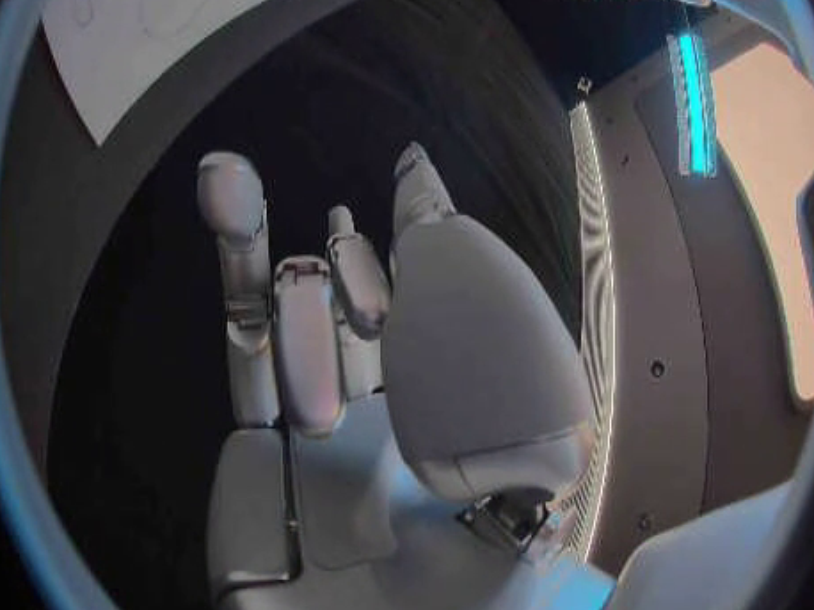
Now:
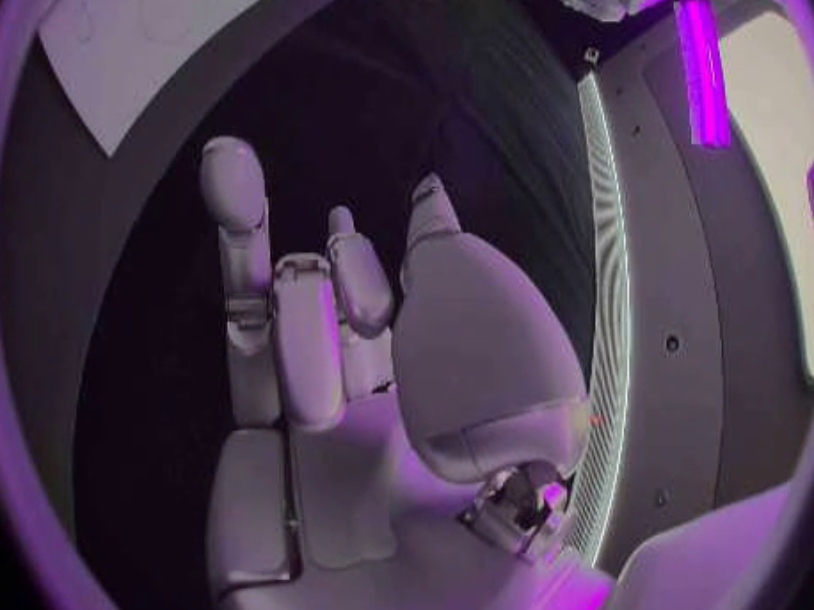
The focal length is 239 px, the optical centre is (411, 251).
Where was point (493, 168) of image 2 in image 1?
[483, 190]
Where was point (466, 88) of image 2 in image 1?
[460, 110]
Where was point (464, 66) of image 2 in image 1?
[459, 89]
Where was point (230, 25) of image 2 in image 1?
[229, 25]
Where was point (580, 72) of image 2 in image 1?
[572, 101]
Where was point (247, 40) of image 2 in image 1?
[246, 42]
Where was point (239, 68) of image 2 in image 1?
[235, 69]
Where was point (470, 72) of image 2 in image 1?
[464, 94]
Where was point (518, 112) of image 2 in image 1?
[510, 137]
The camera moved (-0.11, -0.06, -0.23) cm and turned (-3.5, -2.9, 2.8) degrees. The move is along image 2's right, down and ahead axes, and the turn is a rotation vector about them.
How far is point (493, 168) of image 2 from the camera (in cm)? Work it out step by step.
Match in image 1: (483, 190)
Lens distortion: too large to triangulate
Depth by eye: about 95.5 cm
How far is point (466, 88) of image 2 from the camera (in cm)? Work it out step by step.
Match in image 1: (460, 110)
Lens distortion: too large to triangulate
Depth by eye: about 99.2 cm
